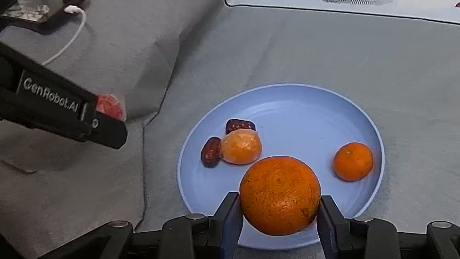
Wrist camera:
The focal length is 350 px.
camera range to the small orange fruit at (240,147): 337 millimetres
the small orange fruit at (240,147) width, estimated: 40 millimetres
